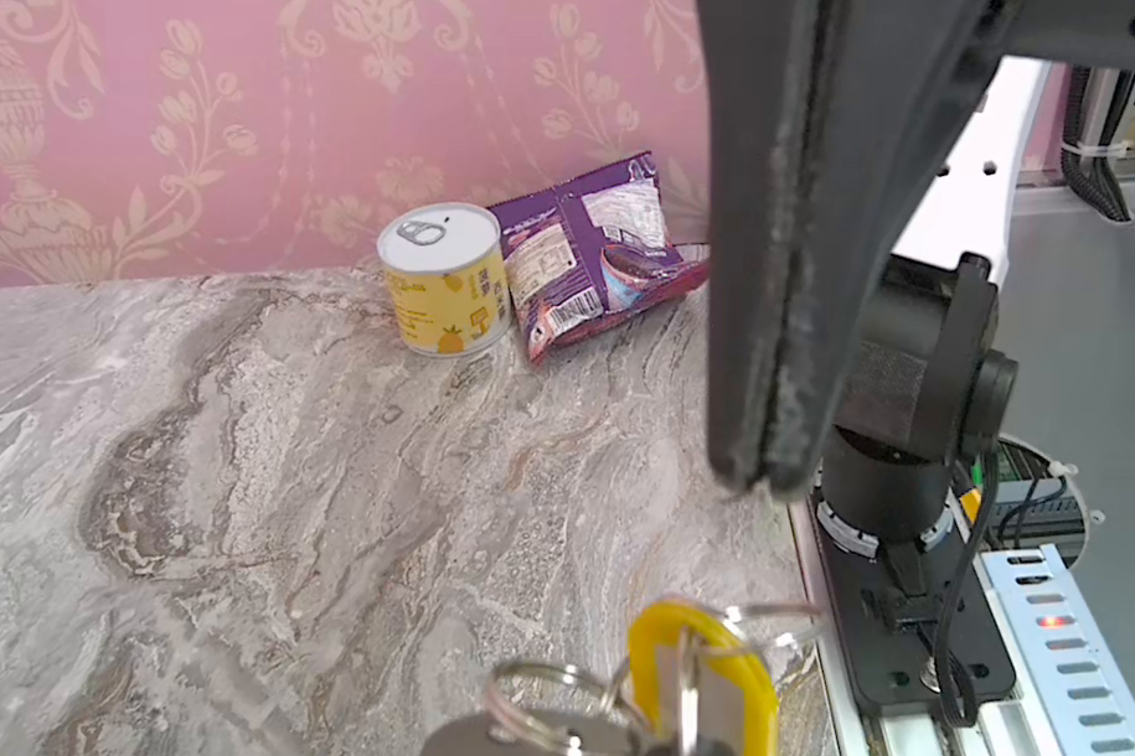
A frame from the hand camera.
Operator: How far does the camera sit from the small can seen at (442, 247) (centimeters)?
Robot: About 52.3 centimeters from the camera.
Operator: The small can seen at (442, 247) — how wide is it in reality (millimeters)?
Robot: I'd put it at 71 millimeters.
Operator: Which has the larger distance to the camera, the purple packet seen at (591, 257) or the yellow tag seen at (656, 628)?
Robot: The purple packet, it's more distant.
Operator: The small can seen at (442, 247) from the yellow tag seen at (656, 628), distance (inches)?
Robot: I get 17.8 inches.
